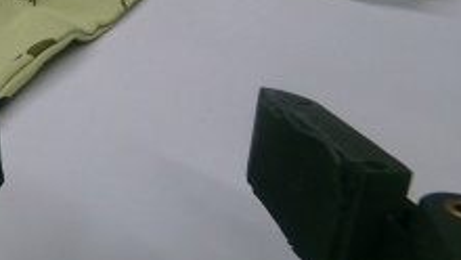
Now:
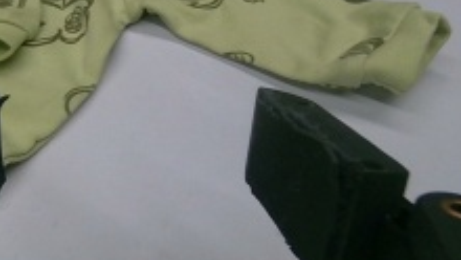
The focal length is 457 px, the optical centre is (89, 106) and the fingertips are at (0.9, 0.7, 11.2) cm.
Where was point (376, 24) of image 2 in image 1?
out of view
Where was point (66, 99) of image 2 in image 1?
out of view
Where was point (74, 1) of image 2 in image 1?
out of view
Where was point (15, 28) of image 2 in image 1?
out of view
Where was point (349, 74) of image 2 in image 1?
out of view
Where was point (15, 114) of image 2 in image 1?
[75, 7]
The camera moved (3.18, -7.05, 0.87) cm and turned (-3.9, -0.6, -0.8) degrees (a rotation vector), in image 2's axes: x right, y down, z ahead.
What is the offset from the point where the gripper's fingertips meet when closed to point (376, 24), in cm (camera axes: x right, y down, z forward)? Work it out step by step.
Same point in image 1: out of view, so can't triangulate
Depth by eye ≈ 24.4 cm
Right of the camera ≈ 15.5 cm
Down from the camera ≈ -4.4 cm
From the fingertips = (right, down, depth) - fingertips = (15.5, -4.4, 24.4) - (0.9, 0.7, 11.2) = (14.6, -5.1, 13.2) cm
Is that point where the fingertips would close? no
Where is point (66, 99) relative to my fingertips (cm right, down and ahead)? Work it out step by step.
Same point in image 1: out of view, so can't triangulate
Depth by eye ≈ 22.9 cm
Right of the camera = (x - centre x) · depth / focal length = (66 - 89) · 22.9 / 457 = -1.2 cm
Down from the camera = (y - centre y) · depth / focal length = (99 - 106) · 22.9 / 457 = -0.4 cm
From the fingertips = (right, down, depth) - fingertips = (-1.2, -0.4, 22.9) - (0.9, 0.7, 11.2) = (-2.1, -1.1, 11.7) cm
Is that point where the fingertips would close? no
